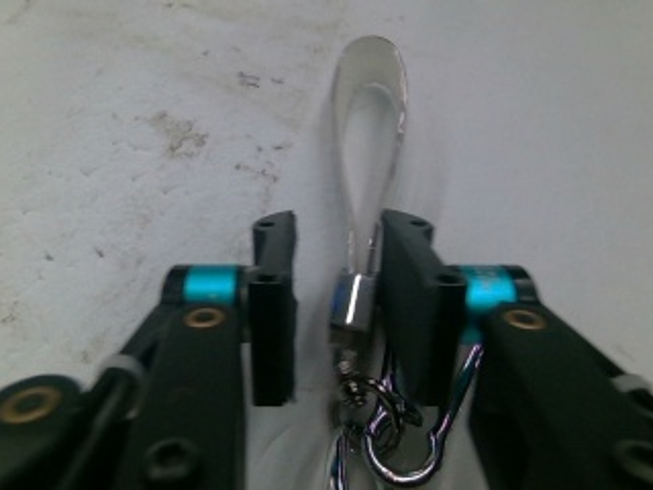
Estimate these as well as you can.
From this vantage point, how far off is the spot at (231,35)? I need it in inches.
roughly 6.2 in
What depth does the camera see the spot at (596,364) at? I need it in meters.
roughly 0.064 m
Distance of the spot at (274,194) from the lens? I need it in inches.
roughly 5.0 in
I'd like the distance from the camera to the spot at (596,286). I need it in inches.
roughly 4.6 in
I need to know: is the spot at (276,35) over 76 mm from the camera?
yes
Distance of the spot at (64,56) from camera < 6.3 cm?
no
